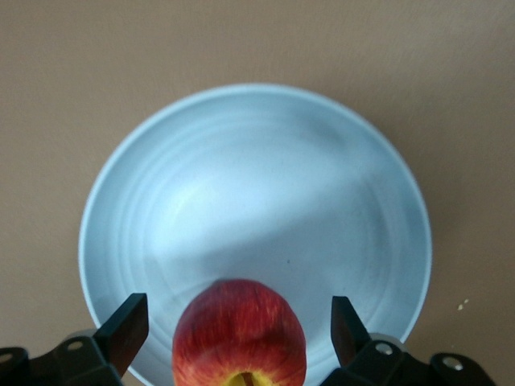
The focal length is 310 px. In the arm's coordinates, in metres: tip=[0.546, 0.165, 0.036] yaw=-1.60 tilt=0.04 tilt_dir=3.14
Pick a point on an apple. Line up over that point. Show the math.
Apple: at (239, 330)
Where the gripper would land: (240, 314)
Gap right in the picture ≈ 0.000 m
Gap up in the picture ≈ 0.000 m
Picture right, in the arm's axes = (cos(yaw), sin(yaw)) = (cos(-1.60), sin(-1.60)) = (-0.029, -1.000)
Picture up, in the arm's axes = (-sin(yaw), cos(yaw)) = (1.000, -0.029)
Move = gap right · picture right + gap up · picture up = 0.000 · (-0.029, -1.000) + 0.000 · (1.000, -0.029) = (0.000, 0.000) m
Goal = tip + move = (0.546, 0.165) + (0.000, 0.000) = (0.546, 0.165) m
Length of the move = √(0.000² + 0.000²) = 0.000 m
Lined up before the move (within 0.02 m)? 0.000 < 0.02, so yes
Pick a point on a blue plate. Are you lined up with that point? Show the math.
Blue plate: at (258, 185)
Where the gripper would land: (240, 314)
Gap right in the picture ≈ 0.010 m
Gap up in the picture ≈ 0.064 m
Picture right, in the arm's axes = (cos(yaw), sin(yaw)) = (cos(-1.60), sin(-1.60)) = (-0.029, -1.000)
Picture up, in the arm's axes = (-sin(yaw), cos(yaw)) = (1.000, -0.029)
Move = gap right · picture right + gap up · picture up = 0.010 · (-0.029, -1.000) + 0.064 · (1.000, -0.029) = (0.064, -0.012) m
Goal = tip + move = (0.546, 0.165) + (0.064, -0.012) = (0.610, 0.153) m
Length of the move = √(0.064² + (-0.012)²) = 0.065 m
Lined up (within 0.02 m)? 0.065 ≥ 0.02, so no
